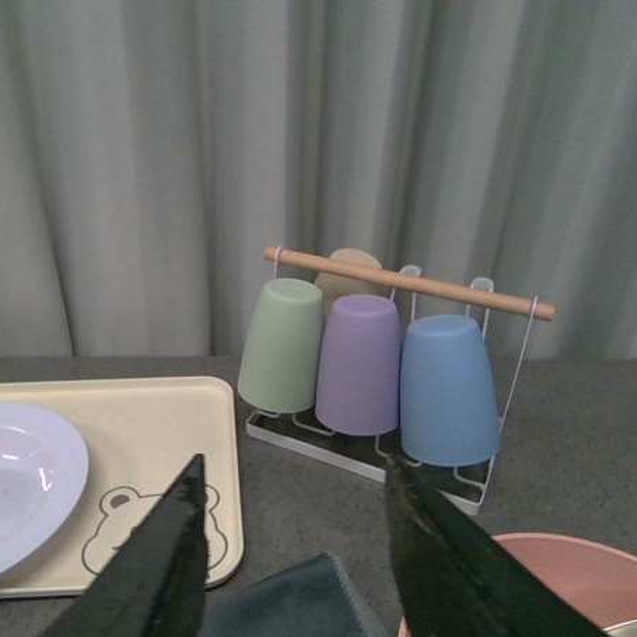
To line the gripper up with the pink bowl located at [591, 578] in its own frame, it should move 199 mm to the right and 213 mm down.
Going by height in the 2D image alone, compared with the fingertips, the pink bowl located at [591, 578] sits lower.
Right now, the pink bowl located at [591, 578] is 322 mm from the gripper tips.
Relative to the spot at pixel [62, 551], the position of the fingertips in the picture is higher.
